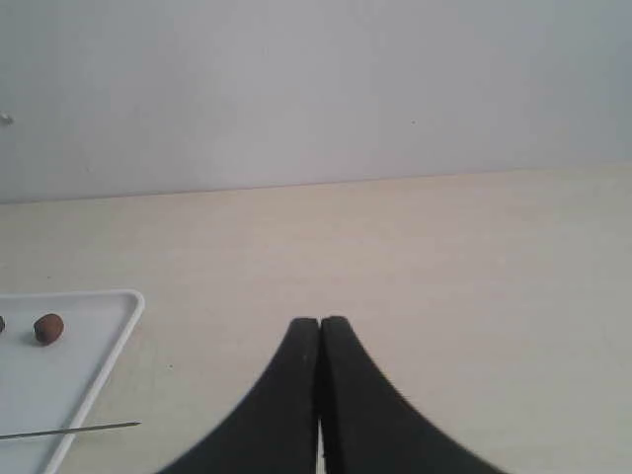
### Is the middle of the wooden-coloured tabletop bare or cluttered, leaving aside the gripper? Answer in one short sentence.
The middle of the tabletop is bare.

### I need the actual distance from the tray at pixel 122,326 to point 445,180, not the on-screen one. Reply in plain English.
45.7 centimetres

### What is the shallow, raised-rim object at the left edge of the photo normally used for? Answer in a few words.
Holding or carrying items

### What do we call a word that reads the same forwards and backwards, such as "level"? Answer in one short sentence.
It is called a palindrome.

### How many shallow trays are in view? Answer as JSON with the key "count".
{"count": 1}

